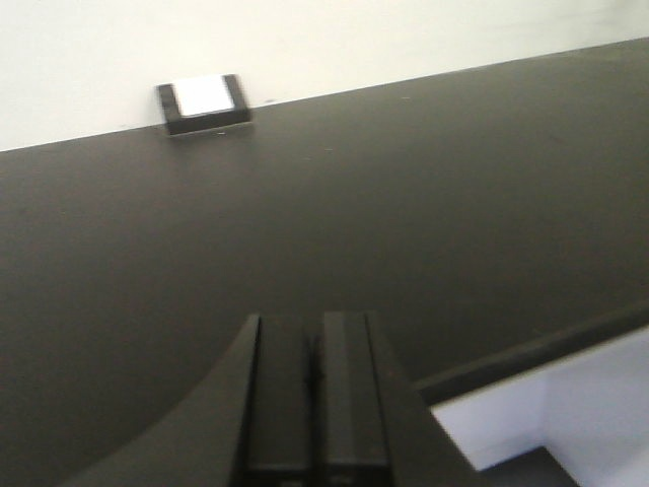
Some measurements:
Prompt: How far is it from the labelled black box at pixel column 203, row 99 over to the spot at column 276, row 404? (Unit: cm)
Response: Approximately 83.3 centimetres

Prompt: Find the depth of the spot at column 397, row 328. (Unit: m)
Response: Approximately 0.358 metres

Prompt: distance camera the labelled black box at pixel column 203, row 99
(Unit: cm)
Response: Approximately 86.4 centimetres

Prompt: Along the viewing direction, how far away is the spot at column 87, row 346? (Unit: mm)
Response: Approximately 370 millimetres

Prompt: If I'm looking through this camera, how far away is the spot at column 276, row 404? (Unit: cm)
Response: Approximately 8.8 centimetres

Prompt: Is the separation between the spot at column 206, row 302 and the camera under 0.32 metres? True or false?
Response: False

